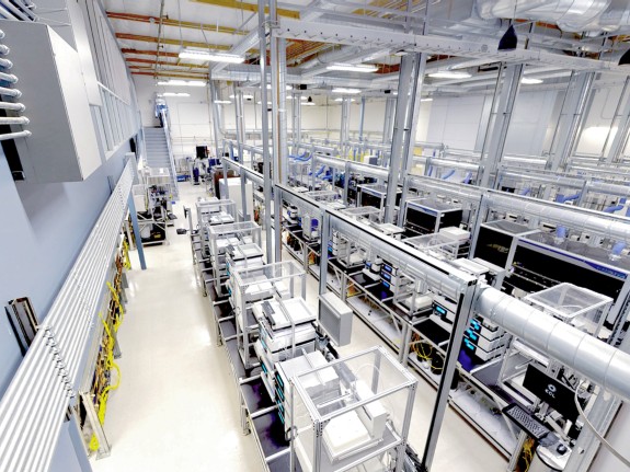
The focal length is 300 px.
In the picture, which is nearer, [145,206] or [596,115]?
[145,206]

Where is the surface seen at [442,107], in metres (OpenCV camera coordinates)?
(6.68, -6.81, 16.65)

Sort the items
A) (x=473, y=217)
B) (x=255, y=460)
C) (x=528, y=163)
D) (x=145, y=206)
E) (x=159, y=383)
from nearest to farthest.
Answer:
(x=255, y=460), (x=159, y=383), (x=473, y=217), (x=145, y=206), (x=528, y=163)

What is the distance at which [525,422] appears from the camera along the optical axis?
10.1 ft

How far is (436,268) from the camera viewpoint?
80.8 inches

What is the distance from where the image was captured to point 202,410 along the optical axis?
400 cm

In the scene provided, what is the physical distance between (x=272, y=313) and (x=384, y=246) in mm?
1502

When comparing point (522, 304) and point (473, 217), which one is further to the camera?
point (473, 217)

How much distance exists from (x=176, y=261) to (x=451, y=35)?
8.03 meters

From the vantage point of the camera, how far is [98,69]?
467 centimetres

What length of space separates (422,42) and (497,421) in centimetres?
522

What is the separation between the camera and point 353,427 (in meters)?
2.34

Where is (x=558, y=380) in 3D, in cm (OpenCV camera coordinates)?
(212, 127, 281)

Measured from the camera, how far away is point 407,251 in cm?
228

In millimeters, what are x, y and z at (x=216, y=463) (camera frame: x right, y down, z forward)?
(-1126, 2578, 3381)

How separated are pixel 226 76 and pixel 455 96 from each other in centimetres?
1200

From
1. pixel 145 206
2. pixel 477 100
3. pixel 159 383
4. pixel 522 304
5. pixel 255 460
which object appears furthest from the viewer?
pixel 477 100

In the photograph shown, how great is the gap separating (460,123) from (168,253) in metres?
15.0

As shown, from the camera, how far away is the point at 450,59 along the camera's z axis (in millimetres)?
7779

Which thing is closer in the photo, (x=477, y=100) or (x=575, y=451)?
(x=575, y=451)

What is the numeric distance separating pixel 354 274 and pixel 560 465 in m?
3.68

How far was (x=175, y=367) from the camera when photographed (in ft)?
15.3

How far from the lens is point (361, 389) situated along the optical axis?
2.49 m
